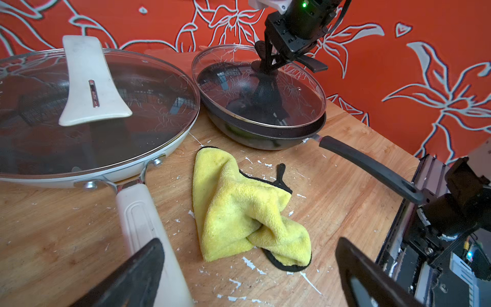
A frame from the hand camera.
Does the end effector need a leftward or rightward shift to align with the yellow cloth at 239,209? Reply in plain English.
The side of the gripper that the yellow cloth at 239,209 is on is the left.
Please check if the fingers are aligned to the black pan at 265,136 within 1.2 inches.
no
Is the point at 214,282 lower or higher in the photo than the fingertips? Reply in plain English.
In the photo, the point at 214,282 appears lower than the fingertips.
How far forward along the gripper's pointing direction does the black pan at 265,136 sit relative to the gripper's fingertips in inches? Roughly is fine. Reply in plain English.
Measured along the approach axis, the fingertips are short of the black pan at 265,136 by 9 inches.
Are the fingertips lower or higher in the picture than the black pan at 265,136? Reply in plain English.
The fingertips are lower in the picture.
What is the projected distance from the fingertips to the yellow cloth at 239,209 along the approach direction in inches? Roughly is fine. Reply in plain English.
Ignoring sideways offset, the yellow cloth at 239,209 is ahead of the fingertips along the tool axis by 4 inches.
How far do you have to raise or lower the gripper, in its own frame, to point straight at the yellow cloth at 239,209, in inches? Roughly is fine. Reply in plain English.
The gripper's vertical error to the yellow cloth at 239,209, expressed in its own frame, is 3 inches down.
